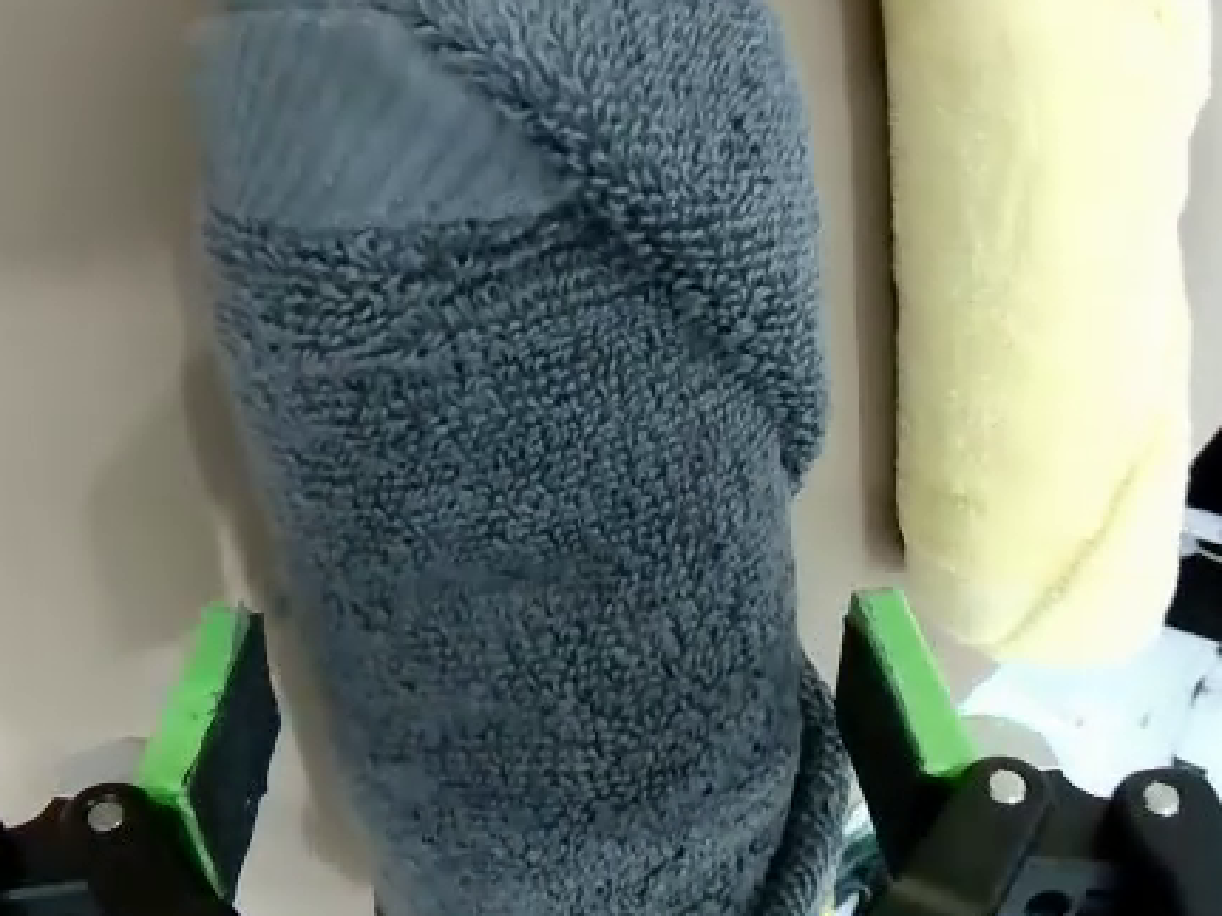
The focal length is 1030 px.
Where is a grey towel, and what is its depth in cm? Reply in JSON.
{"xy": [517, 409], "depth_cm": 10.2}
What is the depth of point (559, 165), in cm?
9.2
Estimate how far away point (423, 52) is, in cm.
8.6
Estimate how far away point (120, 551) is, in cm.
14.5
